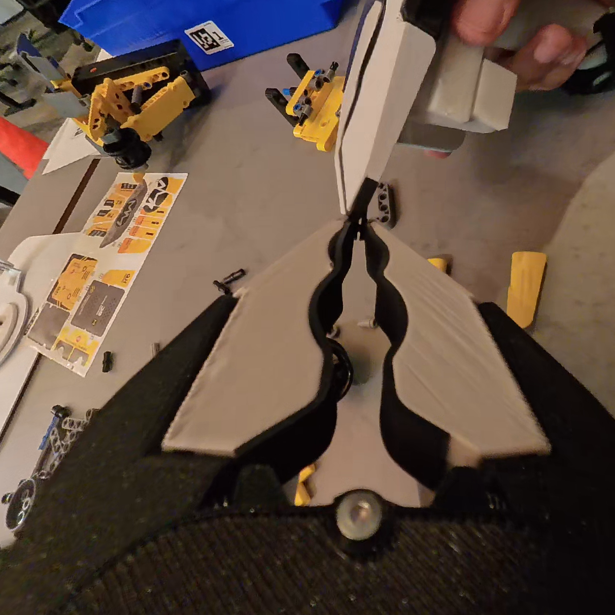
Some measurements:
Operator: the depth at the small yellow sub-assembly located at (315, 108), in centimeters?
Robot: 28.6cm.
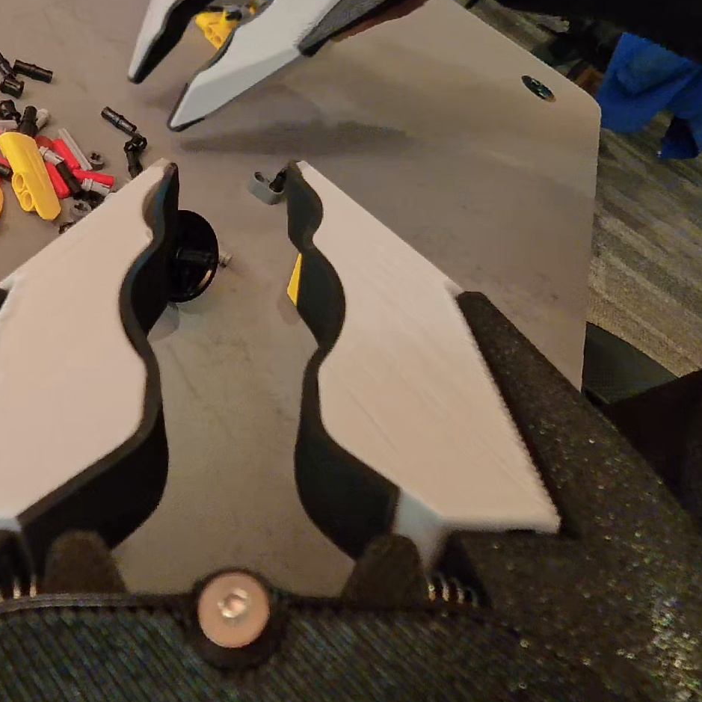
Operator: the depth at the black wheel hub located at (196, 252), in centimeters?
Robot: 18.8cm.
